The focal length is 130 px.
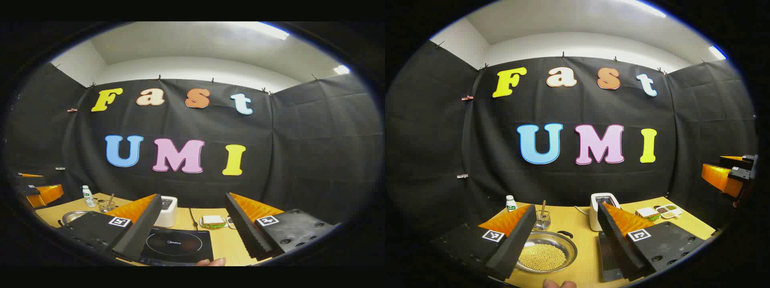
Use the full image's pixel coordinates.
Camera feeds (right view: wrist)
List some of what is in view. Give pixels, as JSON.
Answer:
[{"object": "pot", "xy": [546, 253]}]

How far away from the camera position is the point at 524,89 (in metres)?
0.861

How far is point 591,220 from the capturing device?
1.755ft

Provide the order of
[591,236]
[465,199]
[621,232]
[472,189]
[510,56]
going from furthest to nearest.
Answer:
[510,56], [472,189], [465,199], [591,236], [621,232]

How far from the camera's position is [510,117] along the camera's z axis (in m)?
0.852

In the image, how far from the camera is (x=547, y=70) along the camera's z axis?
0.879 metres

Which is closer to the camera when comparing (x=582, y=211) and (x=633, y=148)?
(x=582, y=211)

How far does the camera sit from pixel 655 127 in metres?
0.954

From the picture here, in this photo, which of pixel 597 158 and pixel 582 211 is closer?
pixel 582 211

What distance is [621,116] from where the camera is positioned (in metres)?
0.937

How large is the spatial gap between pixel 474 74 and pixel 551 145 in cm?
113.5

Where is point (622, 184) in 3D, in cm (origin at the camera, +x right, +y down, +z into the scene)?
(35.6, 34.6, 92.0)

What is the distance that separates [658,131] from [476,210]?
1.715 meters

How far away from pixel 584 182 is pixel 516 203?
1.772ft

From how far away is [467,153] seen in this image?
744 millimetres

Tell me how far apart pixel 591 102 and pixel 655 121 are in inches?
22.72

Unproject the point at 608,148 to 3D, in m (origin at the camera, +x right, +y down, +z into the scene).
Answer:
(0.225, 0.037, 0.922)

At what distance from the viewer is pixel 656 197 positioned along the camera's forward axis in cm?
94.9
